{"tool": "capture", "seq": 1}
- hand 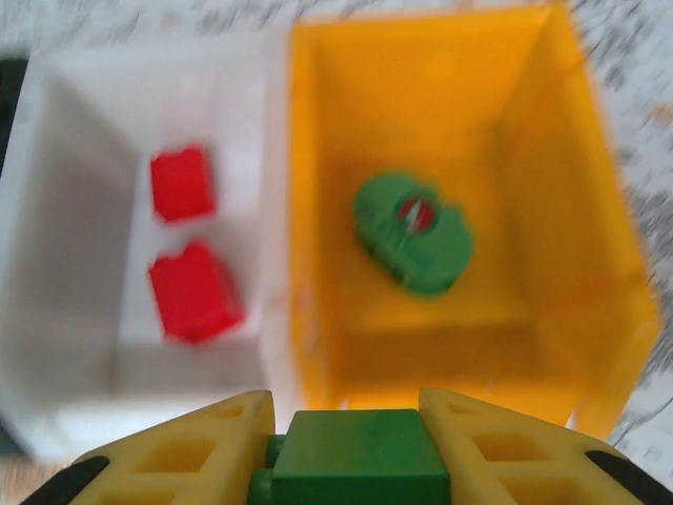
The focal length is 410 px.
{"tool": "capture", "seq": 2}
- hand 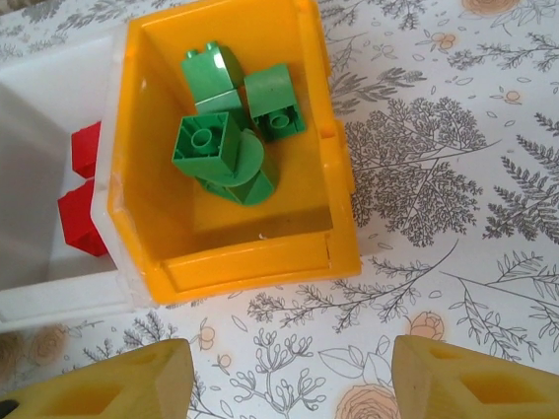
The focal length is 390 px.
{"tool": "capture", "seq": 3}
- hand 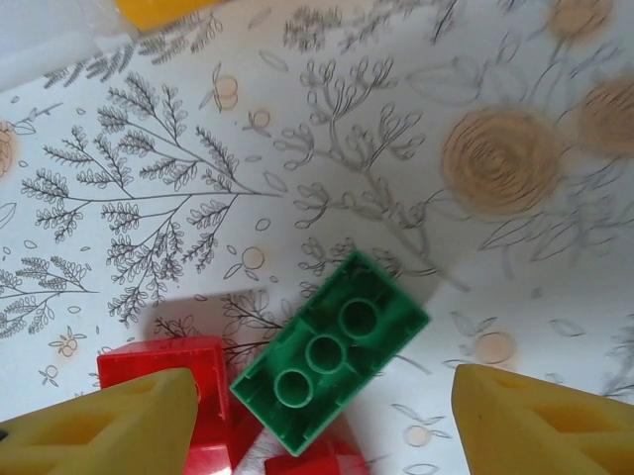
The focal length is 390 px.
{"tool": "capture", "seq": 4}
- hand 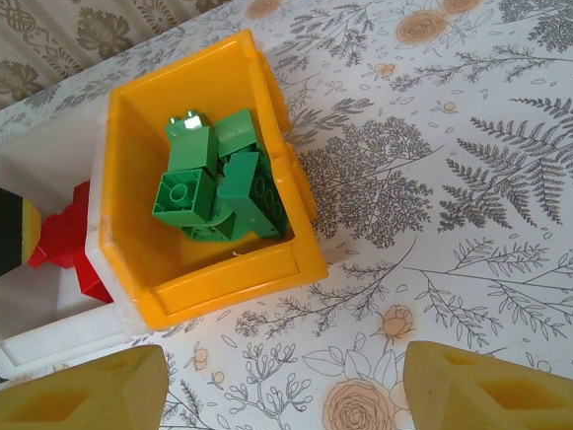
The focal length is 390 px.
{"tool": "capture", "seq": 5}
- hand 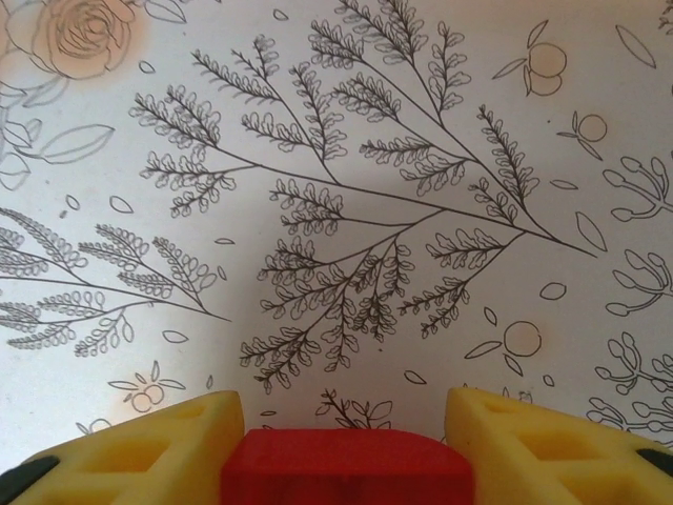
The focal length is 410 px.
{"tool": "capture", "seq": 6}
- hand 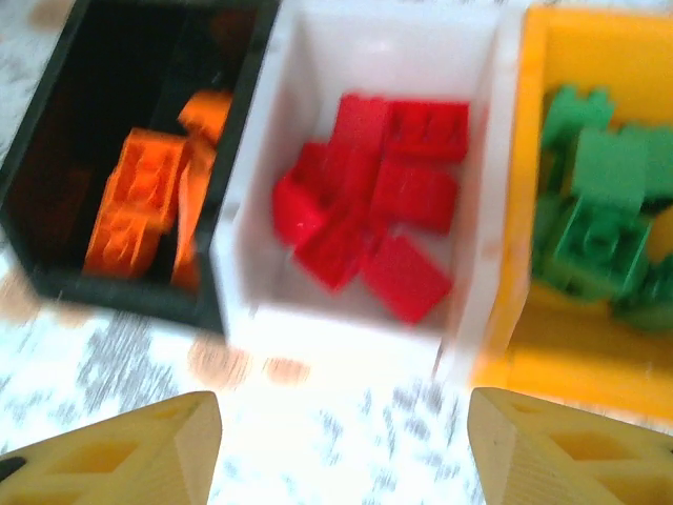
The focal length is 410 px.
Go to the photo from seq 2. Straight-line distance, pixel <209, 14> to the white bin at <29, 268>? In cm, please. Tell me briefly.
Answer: That's roughly 21.5 centimeters.
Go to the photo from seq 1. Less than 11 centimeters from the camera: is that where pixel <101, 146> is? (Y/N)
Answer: N.
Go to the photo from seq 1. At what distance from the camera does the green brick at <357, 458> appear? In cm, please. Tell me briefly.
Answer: Looks like 6.6 centimeters.
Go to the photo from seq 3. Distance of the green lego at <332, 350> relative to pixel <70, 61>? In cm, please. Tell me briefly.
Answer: Estimated: 13.9 centimeters.
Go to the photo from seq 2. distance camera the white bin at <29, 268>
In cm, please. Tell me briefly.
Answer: Somewhere near 27.5 centimeters.
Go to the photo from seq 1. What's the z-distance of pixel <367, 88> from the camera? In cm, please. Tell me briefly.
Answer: Somewhere near 20.3 centimeters.
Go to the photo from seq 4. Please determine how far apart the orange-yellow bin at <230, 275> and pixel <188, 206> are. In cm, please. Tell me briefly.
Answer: Looks like 5.7 centimeters.
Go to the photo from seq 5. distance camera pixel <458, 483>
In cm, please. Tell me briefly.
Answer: About 7.6 centimeters.
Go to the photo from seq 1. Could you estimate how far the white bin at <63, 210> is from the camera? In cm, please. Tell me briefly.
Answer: I'd say 19.7 centimeters.
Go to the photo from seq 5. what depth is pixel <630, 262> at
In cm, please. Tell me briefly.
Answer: Approximately 9.9 centimeters.
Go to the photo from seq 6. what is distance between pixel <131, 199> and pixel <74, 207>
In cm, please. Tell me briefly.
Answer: Just about 3.7 centimeters.
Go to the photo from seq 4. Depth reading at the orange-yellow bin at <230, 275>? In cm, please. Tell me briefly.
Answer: 22.9 centimeters or so.
